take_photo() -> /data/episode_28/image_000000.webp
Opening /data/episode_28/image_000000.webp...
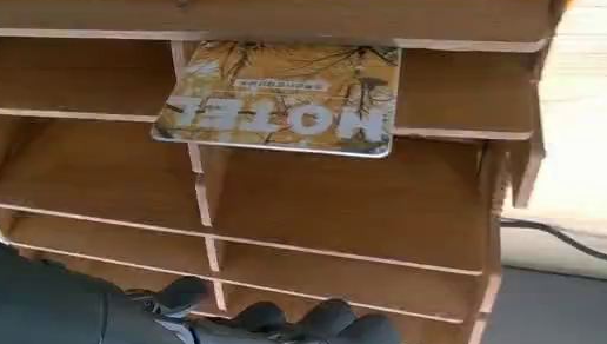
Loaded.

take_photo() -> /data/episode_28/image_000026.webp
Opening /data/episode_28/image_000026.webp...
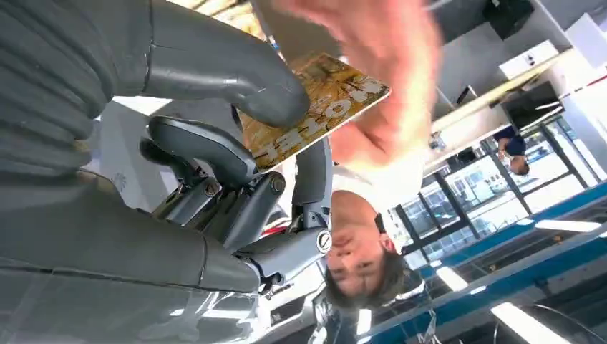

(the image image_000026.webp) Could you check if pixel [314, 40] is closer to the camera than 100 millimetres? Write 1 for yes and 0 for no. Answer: 0
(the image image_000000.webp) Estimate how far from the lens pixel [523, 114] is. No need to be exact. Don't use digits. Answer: one hundred forty-five millimetres
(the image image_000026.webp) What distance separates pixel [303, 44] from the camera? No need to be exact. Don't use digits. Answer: three hundred ten millimetres
